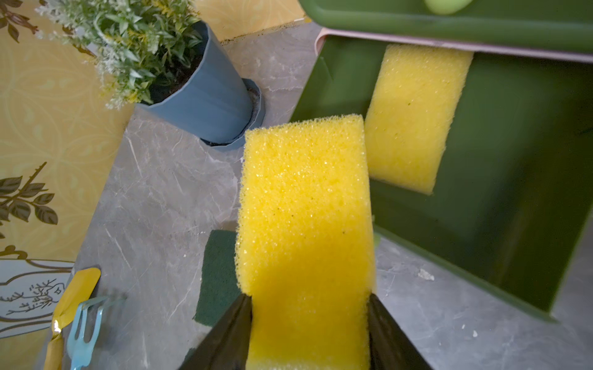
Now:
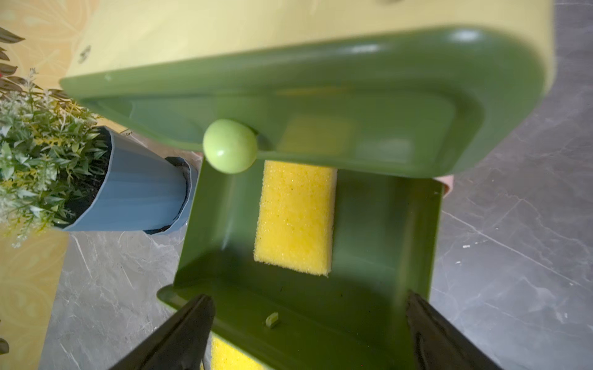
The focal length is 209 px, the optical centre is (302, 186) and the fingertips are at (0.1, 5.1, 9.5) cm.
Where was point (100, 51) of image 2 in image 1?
out of view
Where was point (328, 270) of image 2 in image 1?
[434, 191]
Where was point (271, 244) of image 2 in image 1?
[375, 153]
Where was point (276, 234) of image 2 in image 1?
[382, 143]
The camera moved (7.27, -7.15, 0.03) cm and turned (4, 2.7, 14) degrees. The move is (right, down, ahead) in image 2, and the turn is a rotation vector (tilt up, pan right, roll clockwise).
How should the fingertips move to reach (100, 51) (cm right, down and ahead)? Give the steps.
In image 1: out of view, so can't triangulate
Estimated depth: about 9.9 cm
Right of the camera: about -9.7 cm
Down from the camera: about -6.0 cm
Offset = (right, down, depth) - fingertips = (-9.7, -6.0, 9.9) - (0.1, 5.1, 9.5) = (-9.8, -11.1, 0.4) cm
Would the fingertips close on that exact spot? no
